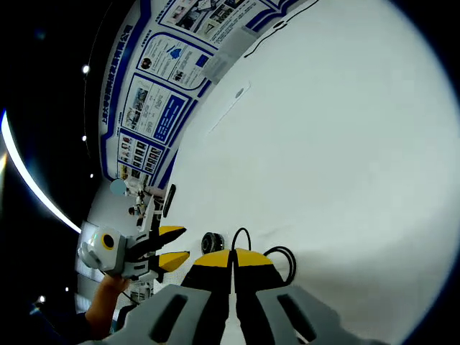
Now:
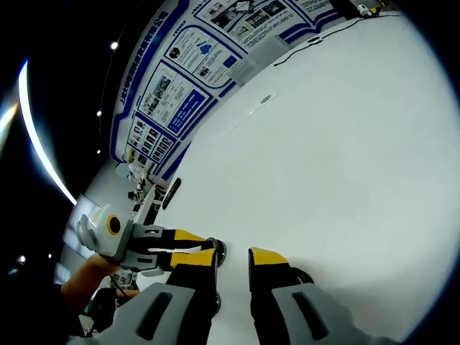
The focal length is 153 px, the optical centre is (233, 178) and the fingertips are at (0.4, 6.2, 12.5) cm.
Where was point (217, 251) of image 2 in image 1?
[217, 244]
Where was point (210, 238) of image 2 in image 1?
[208, 233]
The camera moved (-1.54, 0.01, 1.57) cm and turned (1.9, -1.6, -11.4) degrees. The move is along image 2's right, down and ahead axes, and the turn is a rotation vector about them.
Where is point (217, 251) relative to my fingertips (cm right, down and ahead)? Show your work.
Match in image 1: (217, 244)
Lens distortion: small
Corrected for the turn = (217, 244) rotated by (-1.9, 1.6, 11.4) degrees = (208, 246)
Shift in x = 208 - 217 = -9 px, too small to triangulate
Depth by eye ≈ 18.6 cm
Right of the camera ≈ -2.0 cm
Down from the camera ≈ 9.8 cm
Offset = (right, down, depth) - fingertips = (-2.0, 9.8, 18.6) - (0.4, 6.2, 12.5) = (-2.4, 3.6, 6.1) cm
Is that point where the fingertips would close? no
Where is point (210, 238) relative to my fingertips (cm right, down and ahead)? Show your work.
Match in image 1: (208, 233)
Lens distortion: small
Corrected for the turn = (208, 233) rotated by (-1.9, 1.6, 11.4) degrees = (201, 233)
Shift in x = 201 - 210 = -9 px, too small to triangulate
Depth by eye ≈ 20.1 cm
Right of the camera ≈ -3.1 cm
Down from the camera ≈ 8.5 cm
Offset = (right, down, depth) - fingertips = (-3.1, 8.5, 20.1) - (0.4, 6.2, 12.5) = (-3.5, 2.3, 7.6) cm
Is that point where the fingertips would close? no
